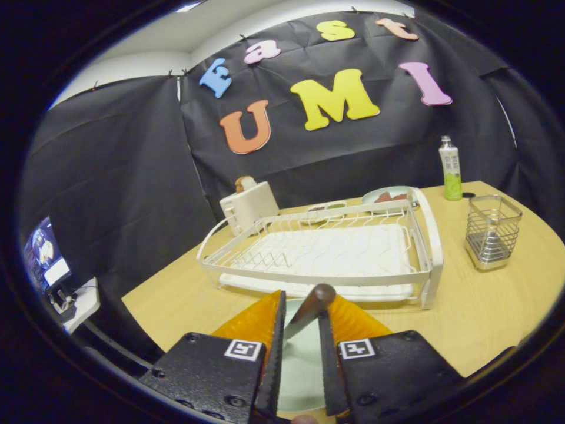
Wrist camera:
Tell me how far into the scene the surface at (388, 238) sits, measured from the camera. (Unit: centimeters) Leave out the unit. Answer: 33.8
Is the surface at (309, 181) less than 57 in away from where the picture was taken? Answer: yes
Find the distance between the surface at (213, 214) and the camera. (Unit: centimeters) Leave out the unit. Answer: 120.7
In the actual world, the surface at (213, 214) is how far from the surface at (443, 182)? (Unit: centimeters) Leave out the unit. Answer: 133.6
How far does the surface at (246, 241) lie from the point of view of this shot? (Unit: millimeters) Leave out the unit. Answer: 620
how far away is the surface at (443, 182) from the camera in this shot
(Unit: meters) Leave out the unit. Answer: 0.620
